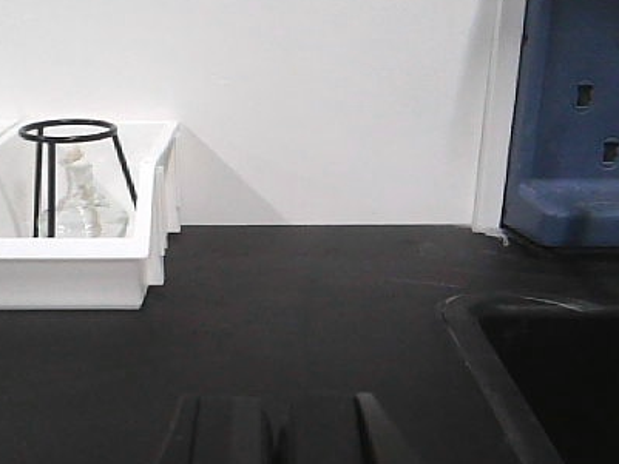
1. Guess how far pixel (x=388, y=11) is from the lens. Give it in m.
0.751
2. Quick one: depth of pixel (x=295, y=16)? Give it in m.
0.746
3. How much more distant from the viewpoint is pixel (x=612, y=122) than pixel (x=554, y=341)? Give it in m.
0.140
